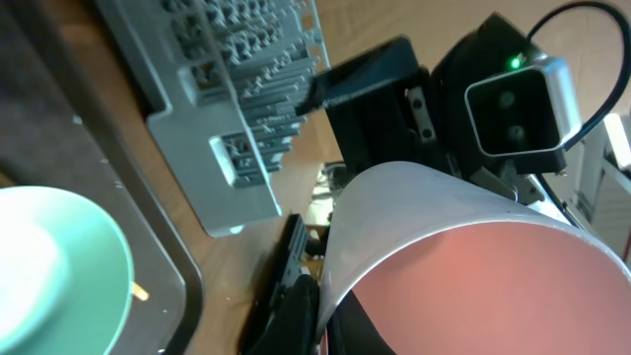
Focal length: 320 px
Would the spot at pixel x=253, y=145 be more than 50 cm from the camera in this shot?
no
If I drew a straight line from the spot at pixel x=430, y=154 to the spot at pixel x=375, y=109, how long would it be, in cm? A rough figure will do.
Approximately 5 cm.
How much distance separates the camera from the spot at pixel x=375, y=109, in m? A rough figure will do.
It's roughly 0.21 m from the lens.
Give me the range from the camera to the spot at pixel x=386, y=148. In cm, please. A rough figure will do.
About 21 cm from the camera.
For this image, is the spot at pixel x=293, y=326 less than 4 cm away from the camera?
no
